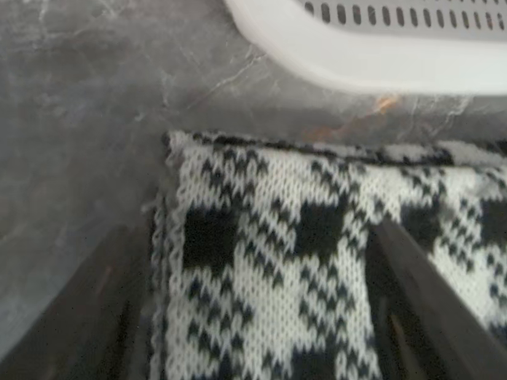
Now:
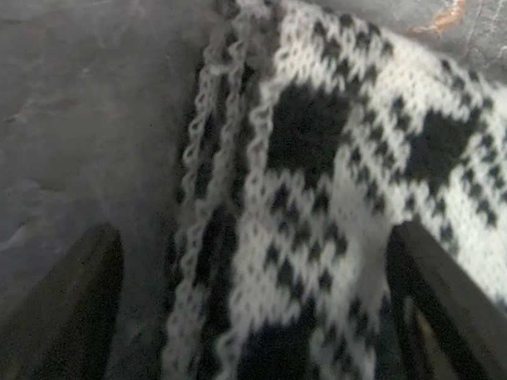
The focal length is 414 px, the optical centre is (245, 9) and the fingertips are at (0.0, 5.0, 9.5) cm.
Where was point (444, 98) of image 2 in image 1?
[315, 191]
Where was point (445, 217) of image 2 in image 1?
[338, 279]
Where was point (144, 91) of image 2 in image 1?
[140, 209]
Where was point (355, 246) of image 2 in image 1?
[260, 313]
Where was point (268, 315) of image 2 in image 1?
[194, 371]
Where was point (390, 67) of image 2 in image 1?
[265, 179]
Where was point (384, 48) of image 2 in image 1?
[259, 167]
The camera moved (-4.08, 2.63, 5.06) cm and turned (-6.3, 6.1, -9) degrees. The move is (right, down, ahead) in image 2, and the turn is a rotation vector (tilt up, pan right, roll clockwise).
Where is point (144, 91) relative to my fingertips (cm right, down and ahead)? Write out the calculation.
In image 1: (140, 209)
Lens distortion: small
Corrected for the turn = (140, 209) rotated by (6.3, -6.1, 9) degrees = (71, 140)
Parallax in x = 71 - 144 = -73 px
Pixels from centre = 71 - 245 = -174 px
Depth = (focal length · move right - pixels from centre · move ahead) / parallax = (414 · (-4.08) - (-174) · 5.06) / (-73) = (-1689.12 - (-880.44)) / (-73) = -808.68 / (-73) = 11.1 cm
Right of the camera = (x - centre x) · depth / focal length = (144 - 245) · 11.1 / 414 = -2.7 cm
Down from the camera = (y - centre y) · depth / focal length = (91 - 9) · 11.1 / 414 = 2.2 cm
From the fingertips = (right, down, depth) - fingertips = (-2.7, 2.2, 11.1) - (0.0, 5.0, 9.5) = (-2.7, -2.8, 1.6) cm
Between the fingers? no
